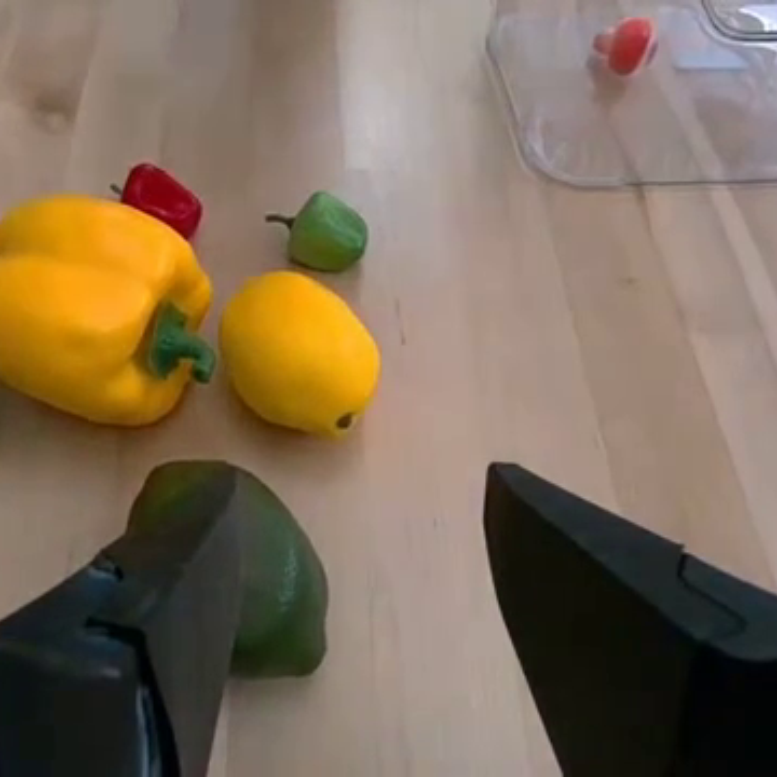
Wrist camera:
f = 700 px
Operator: In a copy of this image mirrored top-to-bottom, is the green avocado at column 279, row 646 to the right or left of the yellow pepper at column 83, row 301?
Robot: right
Operator: If the photo is revealed on screen with a downward wipe, which of the yellow pepper at column 83, row 301 or the green avocado shows up first?
Robot: the yellow pepper
Operator: Supposing the image were spun a quarter turn twice, would the green avocado lie to the right or left of the yellow pepper at column 83, row 301?
Robot: left
